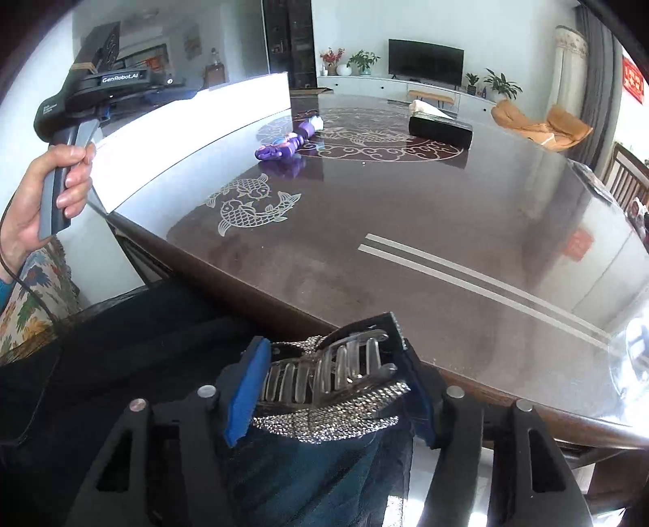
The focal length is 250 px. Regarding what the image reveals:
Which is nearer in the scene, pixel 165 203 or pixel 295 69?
pixel 165 203

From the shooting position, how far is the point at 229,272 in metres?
0.171

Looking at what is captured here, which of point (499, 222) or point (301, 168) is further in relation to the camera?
point (301, 168)

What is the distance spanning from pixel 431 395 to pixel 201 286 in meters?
0.180

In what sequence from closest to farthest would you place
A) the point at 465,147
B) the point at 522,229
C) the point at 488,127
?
the point at 522,229
the point at 465,147
the point at 488,127

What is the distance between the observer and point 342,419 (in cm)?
9.0

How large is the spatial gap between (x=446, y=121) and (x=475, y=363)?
37.8 cm

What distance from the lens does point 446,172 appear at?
0.847ft

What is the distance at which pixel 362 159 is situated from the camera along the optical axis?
28.0 cm

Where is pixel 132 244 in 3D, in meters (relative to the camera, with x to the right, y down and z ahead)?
(-0.254, -0.045, 0.247)

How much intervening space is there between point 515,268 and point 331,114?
1.525 feet

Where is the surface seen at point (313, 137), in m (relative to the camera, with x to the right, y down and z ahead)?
(-0.024, -0.220, 0.345)

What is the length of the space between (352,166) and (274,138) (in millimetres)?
176

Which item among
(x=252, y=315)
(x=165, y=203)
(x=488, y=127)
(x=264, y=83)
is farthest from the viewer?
(x=488, y=127)

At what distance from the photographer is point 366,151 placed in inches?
11.71

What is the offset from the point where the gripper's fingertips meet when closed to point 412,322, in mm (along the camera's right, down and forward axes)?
(48, -11, 9)

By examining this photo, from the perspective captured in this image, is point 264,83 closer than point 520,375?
No

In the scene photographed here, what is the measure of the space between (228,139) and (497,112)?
85.06 inches

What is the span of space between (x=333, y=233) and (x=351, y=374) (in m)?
0.117

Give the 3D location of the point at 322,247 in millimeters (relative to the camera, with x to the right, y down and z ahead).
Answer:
(-5, -23, 181)

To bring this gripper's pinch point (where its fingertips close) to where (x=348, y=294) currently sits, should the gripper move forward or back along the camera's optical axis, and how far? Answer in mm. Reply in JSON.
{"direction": "forward", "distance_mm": 25}

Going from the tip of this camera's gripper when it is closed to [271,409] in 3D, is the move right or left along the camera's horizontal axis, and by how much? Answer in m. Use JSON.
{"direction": "left", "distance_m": 0.027}

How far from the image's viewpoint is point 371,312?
0.475ft

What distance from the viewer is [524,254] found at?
0.169 meters

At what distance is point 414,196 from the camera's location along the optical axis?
223 mm

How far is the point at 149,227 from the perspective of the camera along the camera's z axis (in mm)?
222

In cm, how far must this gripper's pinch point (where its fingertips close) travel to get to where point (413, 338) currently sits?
4.6
